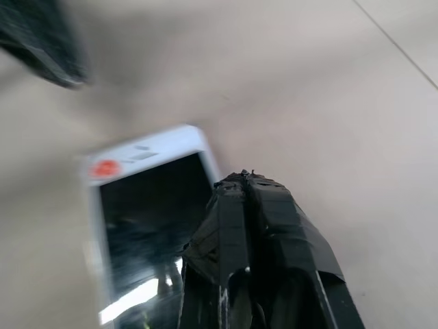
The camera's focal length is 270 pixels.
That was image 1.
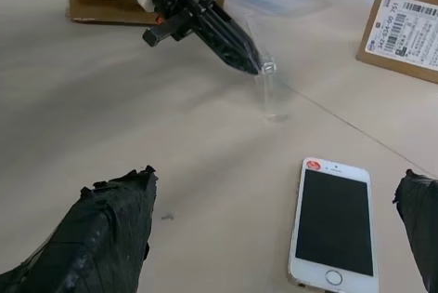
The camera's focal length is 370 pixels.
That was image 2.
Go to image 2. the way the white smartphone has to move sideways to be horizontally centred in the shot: left.
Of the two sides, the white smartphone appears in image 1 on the left.
